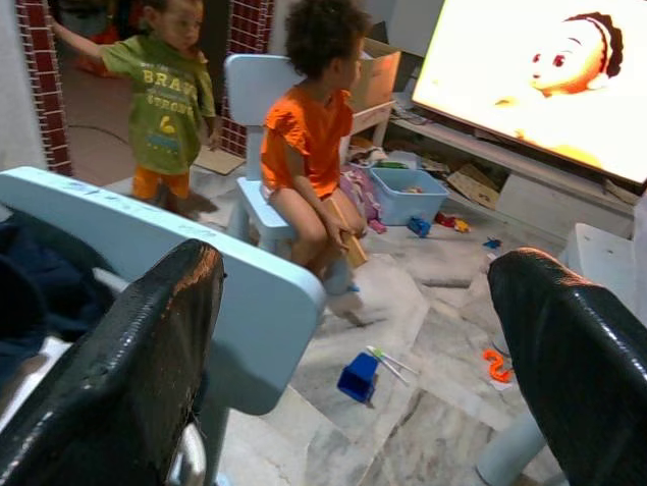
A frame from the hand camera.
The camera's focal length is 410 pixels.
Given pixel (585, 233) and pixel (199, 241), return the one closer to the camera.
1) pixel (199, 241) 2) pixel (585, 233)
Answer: 1
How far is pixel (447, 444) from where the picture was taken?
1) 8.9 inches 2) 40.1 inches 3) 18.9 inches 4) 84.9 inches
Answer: 2
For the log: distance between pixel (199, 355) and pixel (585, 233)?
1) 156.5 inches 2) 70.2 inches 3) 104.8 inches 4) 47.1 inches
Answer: 4
